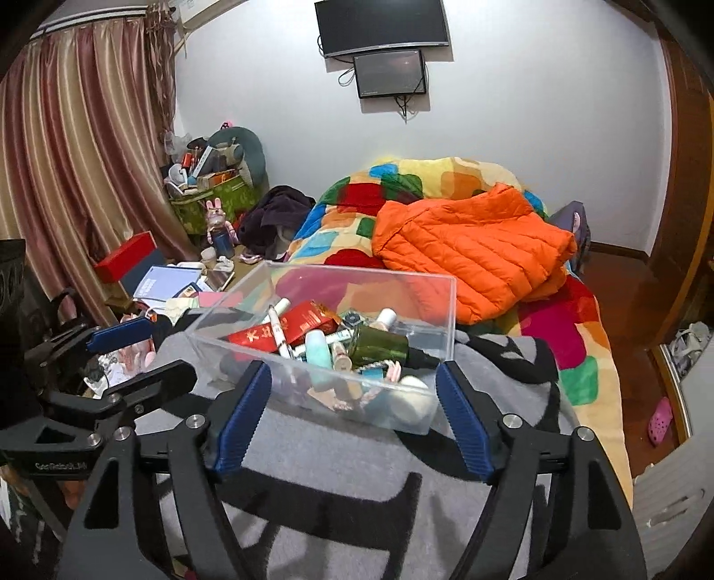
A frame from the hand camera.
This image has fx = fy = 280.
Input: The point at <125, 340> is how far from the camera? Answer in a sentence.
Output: The image puts the point at <125, 340> at a depth of 157mm.
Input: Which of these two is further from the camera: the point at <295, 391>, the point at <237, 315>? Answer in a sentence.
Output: Between the point at <295, 391> and the point at <237, 315>, the more distant from the lens is the point at <237, 315>.
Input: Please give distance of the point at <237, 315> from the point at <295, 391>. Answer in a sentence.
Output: The Euclidean distance from the point at <237, 315> to the point at <295, 391> measures 143mm.
